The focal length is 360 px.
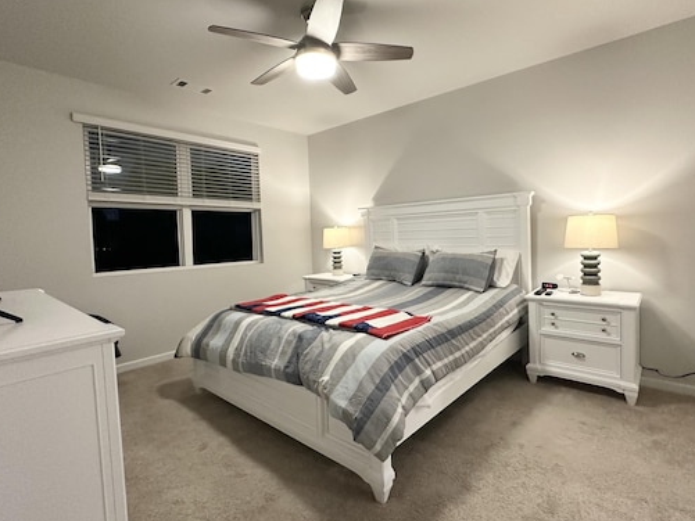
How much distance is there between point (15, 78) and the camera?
2.88 meters

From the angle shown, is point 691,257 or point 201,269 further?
point 201,269

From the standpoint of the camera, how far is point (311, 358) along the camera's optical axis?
1836mm

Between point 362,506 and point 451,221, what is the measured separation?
251cm

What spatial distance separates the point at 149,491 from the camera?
1793 millimetres

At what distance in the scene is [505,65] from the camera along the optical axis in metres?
2.83

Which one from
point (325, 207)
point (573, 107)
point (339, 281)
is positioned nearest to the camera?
point (573, 107)

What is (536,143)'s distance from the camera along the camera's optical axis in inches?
113

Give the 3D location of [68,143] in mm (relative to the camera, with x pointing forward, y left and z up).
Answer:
(3111, 2215, 948)

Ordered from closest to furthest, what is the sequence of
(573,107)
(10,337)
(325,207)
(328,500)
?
(10,337)
(328,500)
(573,107)
(325,207)

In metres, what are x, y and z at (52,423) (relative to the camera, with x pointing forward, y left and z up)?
(1.00, 0.74, -0.41)

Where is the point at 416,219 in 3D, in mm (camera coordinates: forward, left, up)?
(3666, -734, 425)

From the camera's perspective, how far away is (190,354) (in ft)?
8.46

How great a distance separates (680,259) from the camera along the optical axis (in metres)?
2.25

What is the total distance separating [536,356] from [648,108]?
1.92 m

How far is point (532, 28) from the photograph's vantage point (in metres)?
2.28

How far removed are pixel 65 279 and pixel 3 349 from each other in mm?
2662

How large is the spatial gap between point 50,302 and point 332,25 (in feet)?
6.21

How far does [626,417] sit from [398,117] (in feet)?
10.7

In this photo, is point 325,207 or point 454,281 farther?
point 325,207

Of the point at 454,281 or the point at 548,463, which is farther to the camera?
the point at 454,281

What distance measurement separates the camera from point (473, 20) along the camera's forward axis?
221 cm

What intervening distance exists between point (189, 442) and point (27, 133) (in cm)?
261
